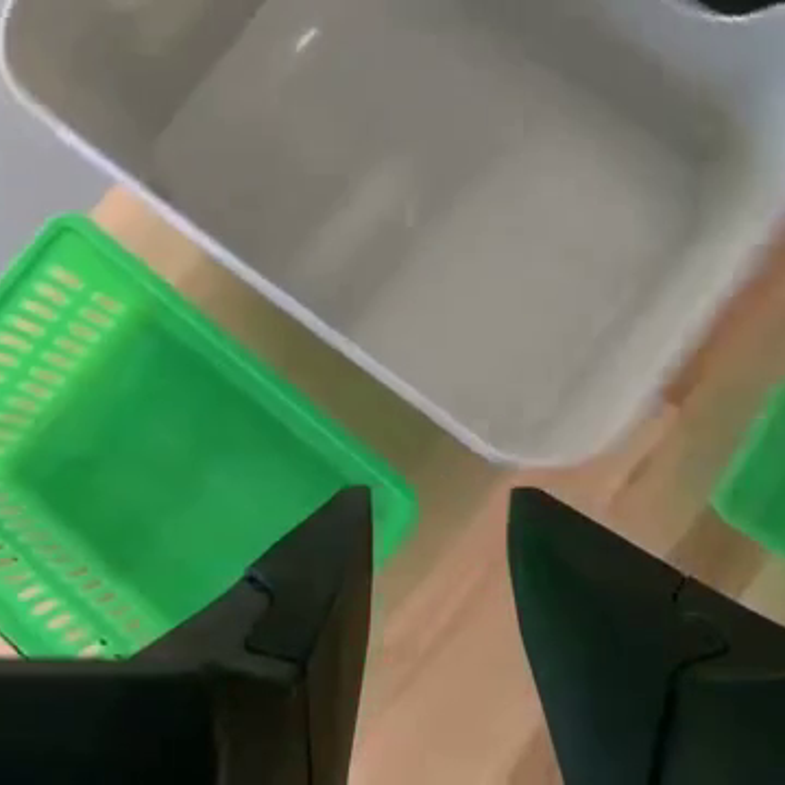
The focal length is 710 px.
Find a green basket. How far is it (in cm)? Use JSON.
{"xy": [94, 459], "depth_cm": 27.2}
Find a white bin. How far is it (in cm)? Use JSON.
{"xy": [498, 177], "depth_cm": 27.3}
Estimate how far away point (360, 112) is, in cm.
27.9
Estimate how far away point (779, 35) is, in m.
0.192
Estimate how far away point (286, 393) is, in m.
0.212
